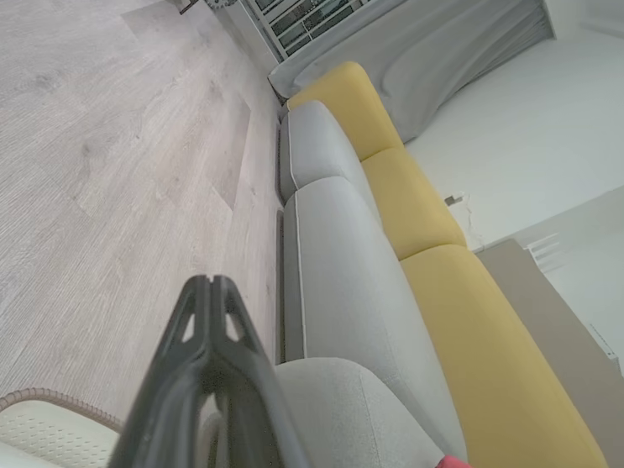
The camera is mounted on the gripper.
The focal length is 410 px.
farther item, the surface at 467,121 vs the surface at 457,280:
The surface at 467,121.
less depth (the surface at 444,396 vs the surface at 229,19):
The surface at 444,396.
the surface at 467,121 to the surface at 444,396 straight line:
8 feet.
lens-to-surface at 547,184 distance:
8 feet.
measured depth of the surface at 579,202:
8 feet.
